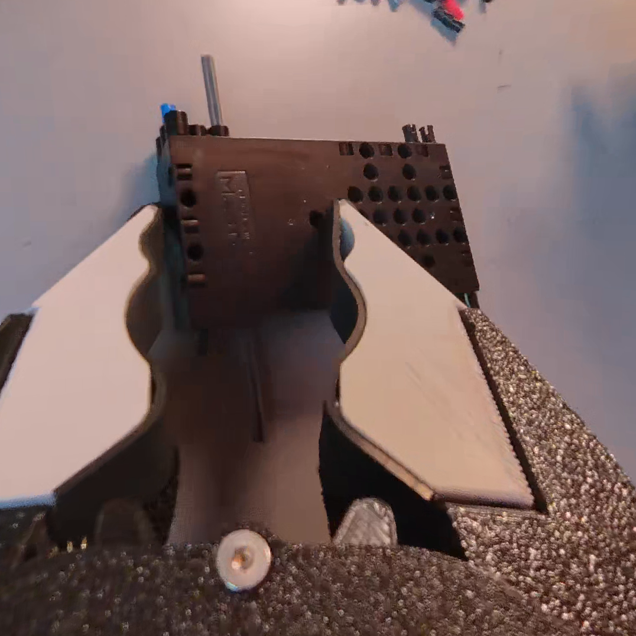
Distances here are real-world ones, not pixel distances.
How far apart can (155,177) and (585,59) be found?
249 millimetres

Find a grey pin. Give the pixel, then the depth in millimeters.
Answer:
[211,90], 164 millimeters

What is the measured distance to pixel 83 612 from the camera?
4.9 cm

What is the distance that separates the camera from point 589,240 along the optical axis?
24.6 centimetres

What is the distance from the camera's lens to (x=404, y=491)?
2.79 inches

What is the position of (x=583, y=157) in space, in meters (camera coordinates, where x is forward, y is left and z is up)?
(0.253, -0.132, 0.084)

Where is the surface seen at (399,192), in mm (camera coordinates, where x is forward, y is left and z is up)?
(166, -27, 45)

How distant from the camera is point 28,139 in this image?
13.4cm

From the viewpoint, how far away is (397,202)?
0.164 m

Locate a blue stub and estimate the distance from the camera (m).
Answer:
(164, 111), 0.145 m

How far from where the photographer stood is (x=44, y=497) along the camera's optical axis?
0.061 meters

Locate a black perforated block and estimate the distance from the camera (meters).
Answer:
[303, 219], 0.146 meters

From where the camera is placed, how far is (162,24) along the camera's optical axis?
158mm

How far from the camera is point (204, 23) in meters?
0.165
